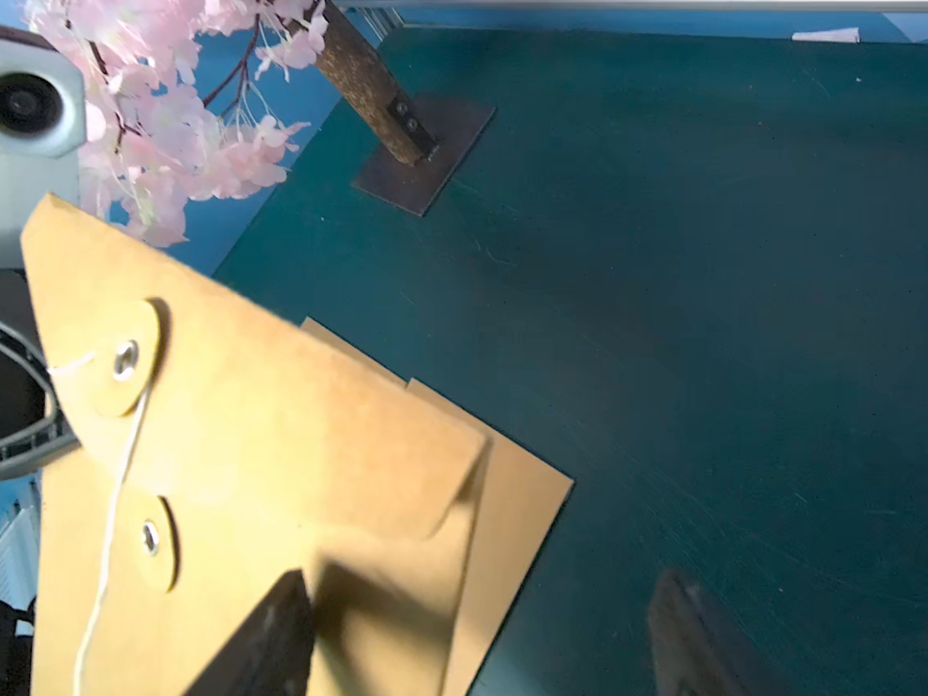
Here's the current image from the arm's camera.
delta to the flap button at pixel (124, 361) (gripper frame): left: 81 millimeters; up: 18 millimeters; forward: 43 millimeters
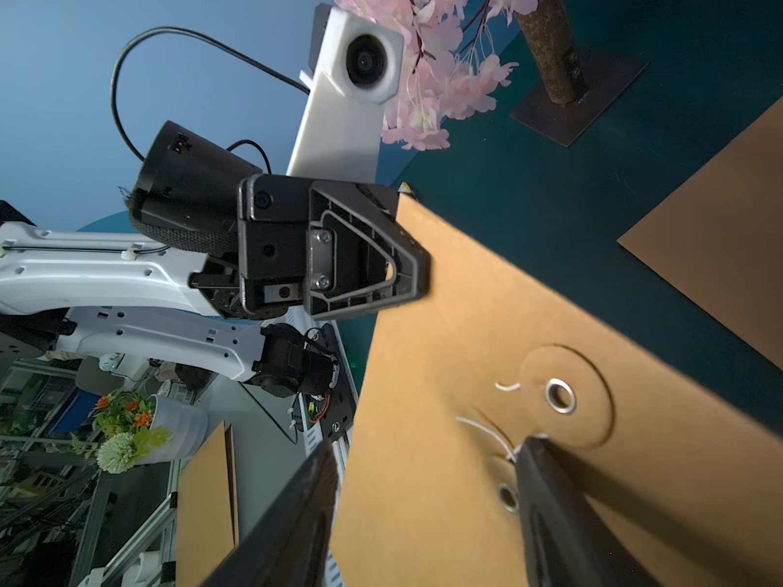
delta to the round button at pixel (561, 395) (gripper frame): right: 38 millimeters; up: 19 millimeters; forward: 6 millimeters
